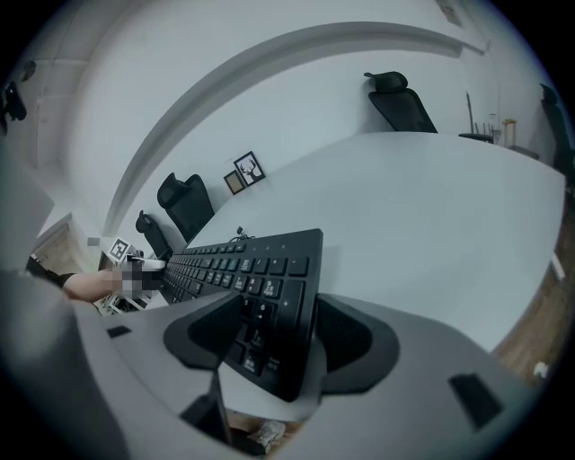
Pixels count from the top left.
How far off is point (342, 287) from whoever took this picture, in inches?

4.1 in.

please estimate depth for point (202, 317)
I need it in inches.

2.4 in.

In this picture, how far from the camera is point (284, 314), in inches?

3.9 in.

